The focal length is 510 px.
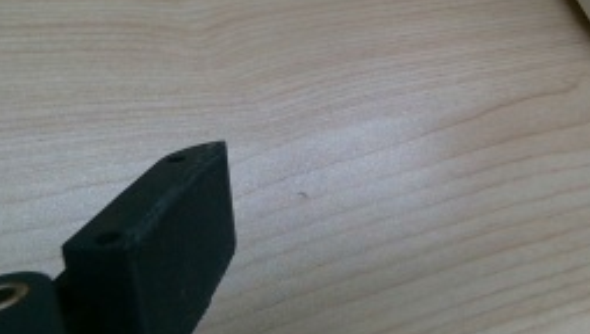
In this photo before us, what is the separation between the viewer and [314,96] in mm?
176

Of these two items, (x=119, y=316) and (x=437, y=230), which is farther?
(x=437, y=230)

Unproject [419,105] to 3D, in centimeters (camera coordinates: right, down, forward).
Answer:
(4.5, -2.2, 17.8)

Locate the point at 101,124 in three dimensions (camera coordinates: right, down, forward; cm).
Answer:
(-5.9, -1.3, 16.5)

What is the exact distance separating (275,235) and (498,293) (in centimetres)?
7.2

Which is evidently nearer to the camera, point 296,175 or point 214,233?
point 214,233

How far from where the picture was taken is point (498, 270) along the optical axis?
155 mm

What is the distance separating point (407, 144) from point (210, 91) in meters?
0.069

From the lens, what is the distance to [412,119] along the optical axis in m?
0.175

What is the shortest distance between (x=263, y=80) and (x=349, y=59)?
0.107ft

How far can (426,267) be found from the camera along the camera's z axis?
154 mm

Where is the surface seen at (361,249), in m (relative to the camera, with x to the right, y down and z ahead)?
(0.021, 0.025, 0.155)

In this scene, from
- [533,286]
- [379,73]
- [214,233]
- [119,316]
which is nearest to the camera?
[119,316]

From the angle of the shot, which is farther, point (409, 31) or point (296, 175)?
point (409, 31)

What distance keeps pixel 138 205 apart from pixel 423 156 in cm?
11.4

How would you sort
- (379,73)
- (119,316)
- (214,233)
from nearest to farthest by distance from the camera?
(119,316)
(214,233)
(379,73)

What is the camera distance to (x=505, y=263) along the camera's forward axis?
156mm

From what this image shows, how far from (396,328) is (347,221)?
1.37 inches

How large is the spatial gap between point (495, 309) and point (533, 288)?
0.015m

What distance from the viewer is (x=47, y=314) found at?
63 mm

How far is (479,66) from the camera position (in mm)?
188

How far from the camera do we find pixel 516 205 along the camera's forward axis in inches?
6.50

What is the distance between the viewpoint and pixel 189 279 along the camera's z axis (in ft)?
0.277
